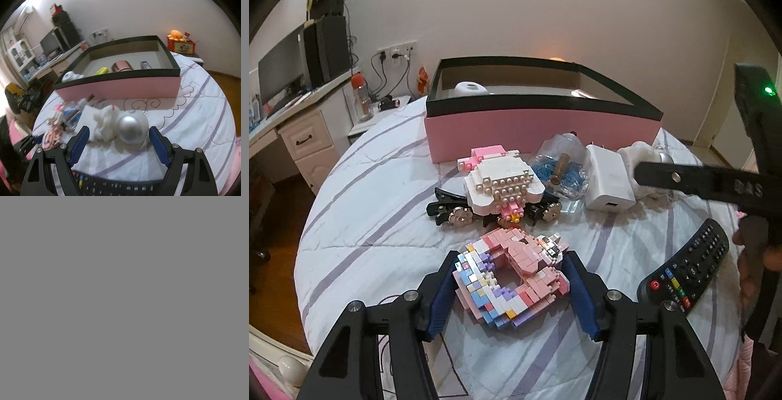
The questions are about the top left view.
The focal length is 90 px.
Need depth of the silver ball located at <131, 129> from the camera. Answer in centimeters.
Roughly 10.2 centimeters
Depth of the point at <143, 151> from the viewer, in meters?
Roughly 0.110 meters
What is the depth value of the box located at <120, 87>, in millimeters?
Roughly 156 millimeters
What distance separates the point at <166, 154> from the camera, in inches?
Roughly 2.5 inches
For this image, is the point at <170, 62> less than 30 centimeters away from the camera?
Yep
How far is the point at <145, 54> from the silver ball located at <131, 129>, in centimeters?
Roughly 25.9 centimeters
